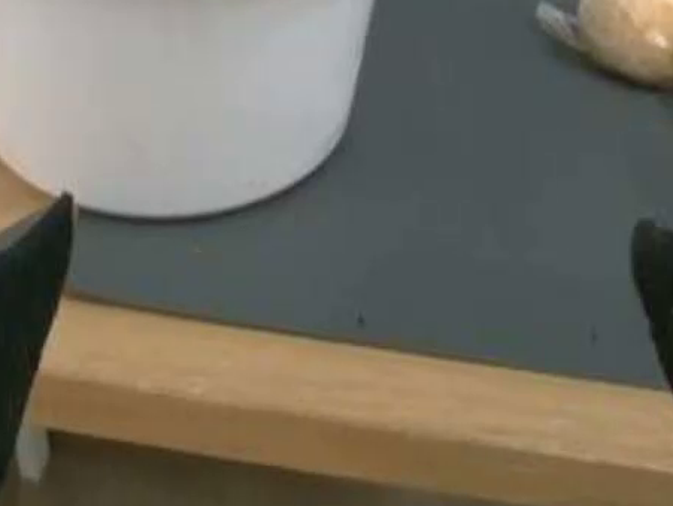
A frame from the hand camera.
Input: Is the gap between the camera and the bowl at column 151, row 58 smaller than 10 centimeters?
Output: no
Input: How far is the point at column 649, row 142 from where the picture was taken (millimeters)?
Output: 399
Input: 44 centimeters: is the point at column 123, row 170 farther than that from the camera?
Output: no
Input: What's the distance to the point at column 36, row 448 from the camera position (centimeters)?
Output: 118.1
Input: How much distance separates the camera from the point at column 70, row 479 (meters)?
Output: 1.185
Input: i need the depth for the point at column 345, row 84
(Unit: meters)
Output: 0.331
